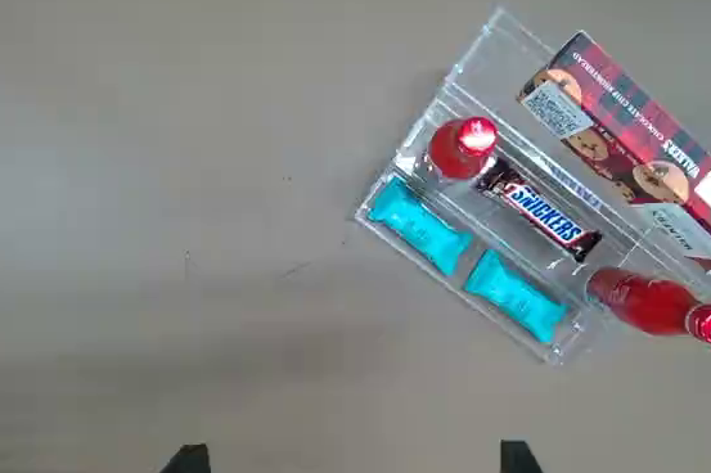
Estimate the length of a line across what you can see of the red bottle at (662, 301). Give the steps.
Physical size ≈ 4.7 cm
Edges: (655, 333), (668, 281)
Size in the image = √((668 - 655)² + (333 - 281)²) = 54 px
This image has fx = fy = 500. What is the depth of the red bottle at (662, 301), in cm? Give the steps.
Distance = focal length × physical size / size in the image = 500 × 4.7 / 54 = 43.5 cm
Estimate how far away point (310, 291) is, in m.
0.622
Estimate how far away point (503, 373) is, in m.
0.639
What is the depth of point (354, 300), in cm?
62.5
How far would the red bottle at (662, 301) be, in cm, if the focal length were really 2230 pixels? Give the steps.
Distance = focal length × physical size / size in the image = 2230 × 4.7 / 54 = 194.1 cm
